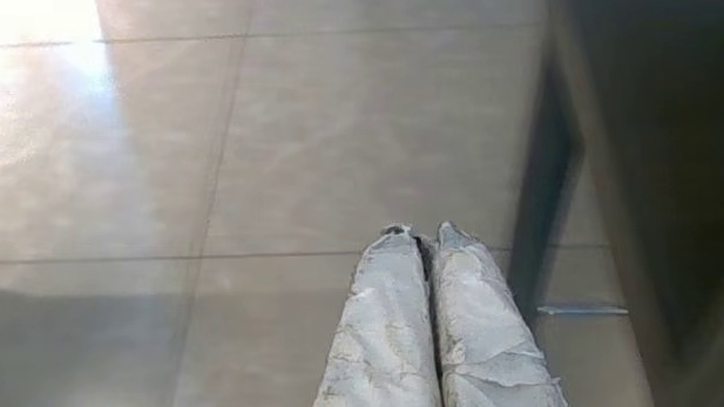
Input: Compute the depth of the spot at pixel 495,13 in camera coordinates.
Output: ~165.6 centimeters
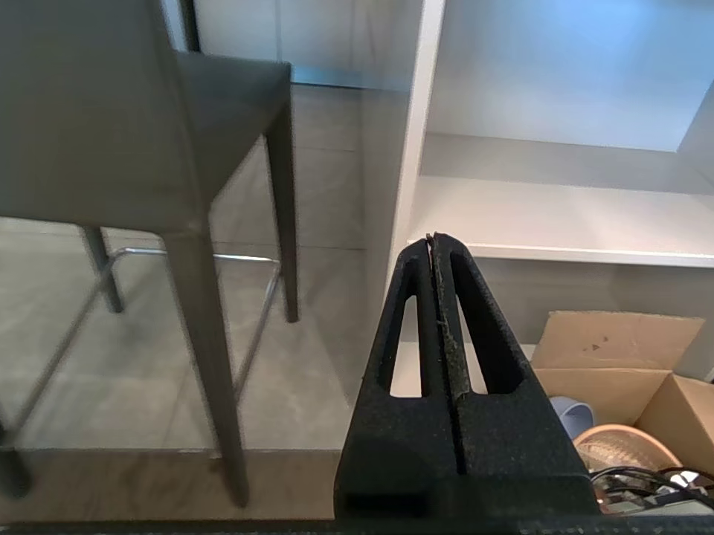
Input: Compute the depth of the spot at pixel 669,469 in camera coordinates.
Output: ~70.2 centimeters
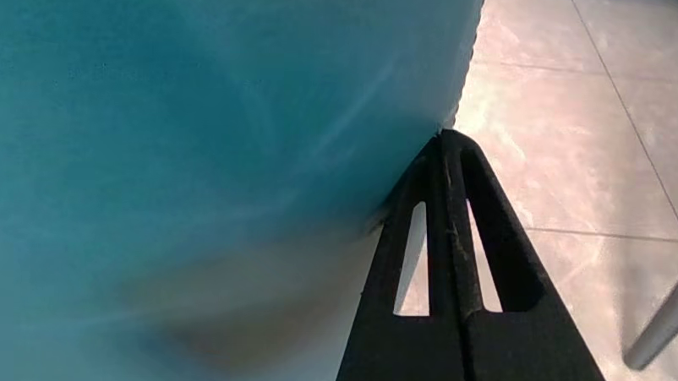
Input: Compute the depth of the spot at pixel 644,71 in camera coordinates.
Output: ~150.0 centimeters
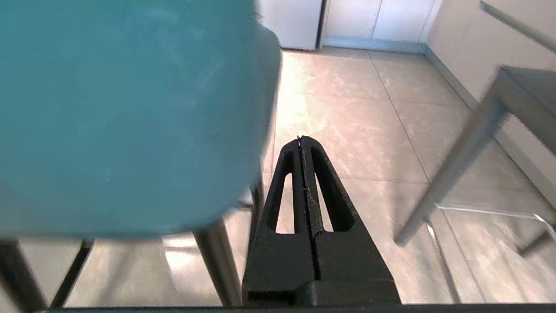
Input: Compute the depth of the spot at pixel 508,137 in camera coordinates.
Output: ~126.3 centimeters
